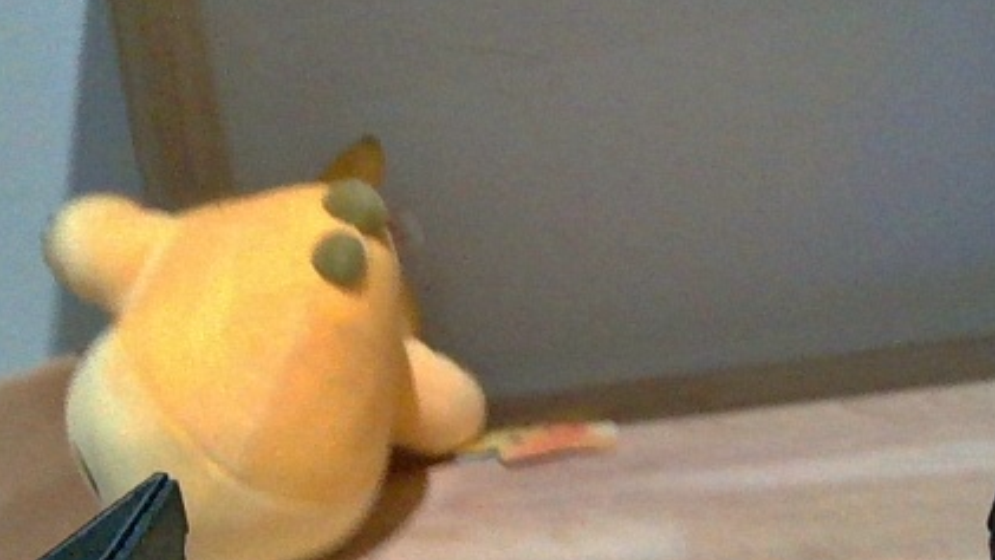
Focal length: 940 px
Query: Camera view: the wooden shelf board at (811, 506) left or right of the gripper?
Result: Right.
Query: Straight-line distance, gripper fingertips to the toy at (256, 376) in metres? No need to be exact.
Result: Approx. 0.19 meters.
Query: Along the direction of approach, how far does the wooden shelf board at (811, 506) lie ahead of the tips in metres? No need to be exact.
Result: Approx. 0.14 meters.
